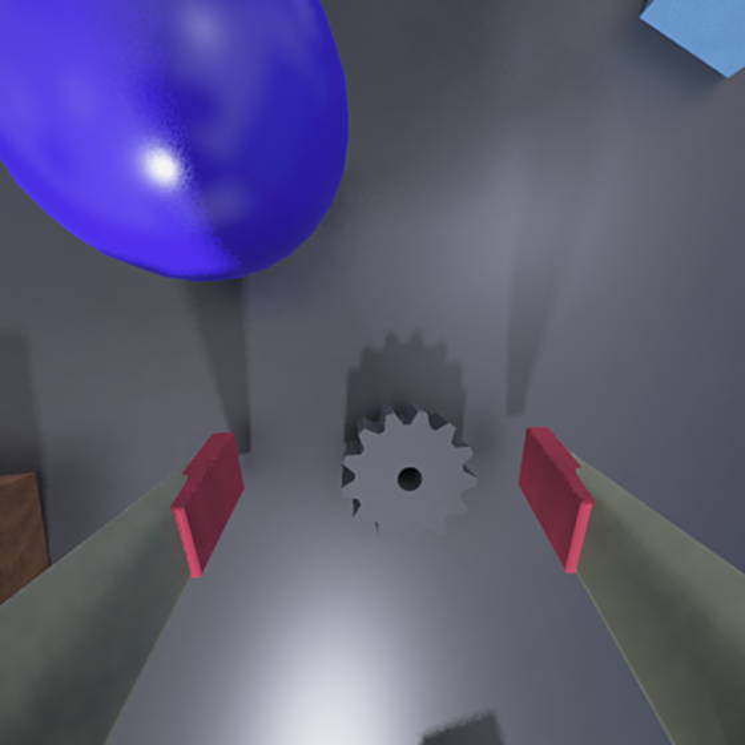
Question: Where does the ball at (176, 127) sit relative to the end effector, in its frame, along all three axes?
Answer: 1.2 inches left, then 3.0 inches up, then 1.1 inches back

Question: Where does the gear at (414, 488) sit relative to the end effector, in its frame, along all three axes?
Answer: 0.4 inches right, then 0.3 inches down, then 0.2 inches back

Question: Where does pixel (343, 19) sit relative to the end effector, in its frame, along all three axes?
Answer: 0.4 inches left, then 4.7 inches up, then 2.0 inches forward

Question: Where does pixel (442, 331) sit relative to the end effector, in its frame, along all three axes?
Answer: 0.8 inches right, then 1.2 inches up, then 1.0 inches forward

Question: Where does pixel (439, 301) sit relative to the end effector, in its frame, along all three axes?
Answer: 0.7 inches right, then 1.6 inches up, then 1.1 inches forward

